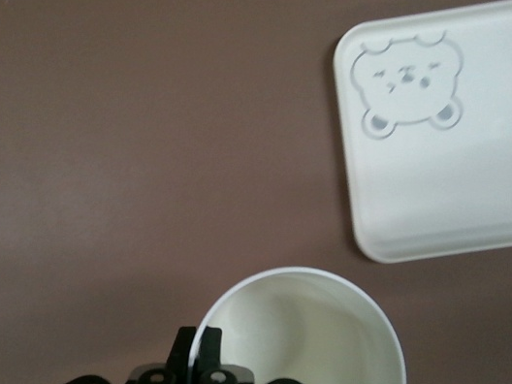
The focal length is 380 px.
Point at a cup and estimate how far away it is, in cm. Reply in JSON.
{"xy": [299, 323], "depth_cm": 21.0}
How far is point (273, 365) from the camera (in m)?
0.214
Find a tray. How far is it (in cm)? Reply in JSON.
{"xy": [432, 84], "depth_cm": 35.0}
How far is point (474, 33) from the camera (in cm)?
34.6
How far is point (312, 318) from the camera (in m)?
0.207
